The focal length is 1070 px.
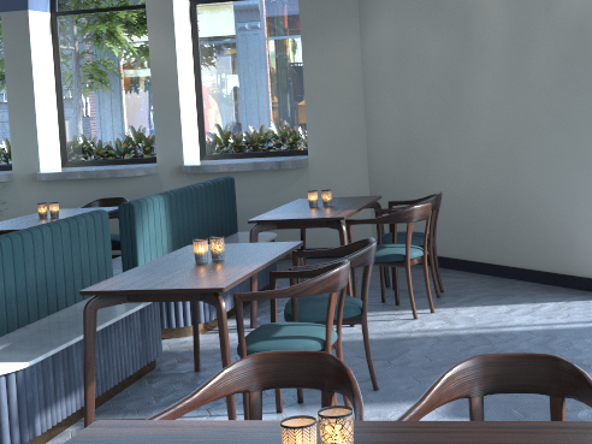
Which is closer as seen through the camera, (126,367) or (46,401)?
(46,401)

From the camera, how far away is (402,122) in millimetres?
9798

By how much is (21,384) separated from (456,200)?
5109mm

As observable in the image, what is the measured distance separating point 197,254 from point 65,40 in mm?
6638

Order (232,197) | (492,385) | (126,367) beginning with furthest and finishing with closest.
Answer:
(232,197)
(126,367)
(492,385)

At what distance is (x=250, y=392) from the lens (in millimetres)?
3330

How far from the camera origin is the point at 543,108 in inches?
322

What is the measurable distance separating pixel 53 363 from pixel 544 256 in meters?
4.43

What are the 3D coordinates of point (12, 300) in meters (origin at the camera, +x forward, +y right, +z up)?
(5.70, -1.48, -0.40)

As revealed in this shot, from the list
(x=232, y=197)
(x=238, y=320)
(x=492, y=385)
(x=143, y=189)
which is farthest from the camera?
(x=143, y=189)

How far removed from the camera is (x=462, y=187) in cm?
916

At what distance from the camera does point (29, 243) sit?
5883mm

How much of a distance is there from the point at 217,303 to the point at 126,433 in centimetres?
211

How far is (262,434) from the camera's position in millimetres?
2644

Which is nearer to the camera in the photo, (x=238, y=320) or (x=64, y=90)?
(x=238, y=320)

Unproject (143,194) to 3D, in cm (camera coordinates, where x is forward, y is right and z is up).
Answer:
(1100, -155, 29)

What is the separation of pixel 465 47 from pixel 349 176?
6.75 ft

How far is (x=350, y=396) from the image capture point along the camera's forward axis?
3.11m

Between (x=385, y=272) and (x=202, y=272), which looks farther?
(x=385, y=272)

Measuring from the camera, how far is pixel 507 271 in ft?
28.7

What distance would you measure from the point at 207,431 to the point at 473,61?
662cm

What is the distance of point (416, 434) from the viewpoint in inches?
100

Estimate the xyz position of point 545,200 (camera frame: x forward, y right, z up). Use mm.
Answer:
(8287, 1956, 169)
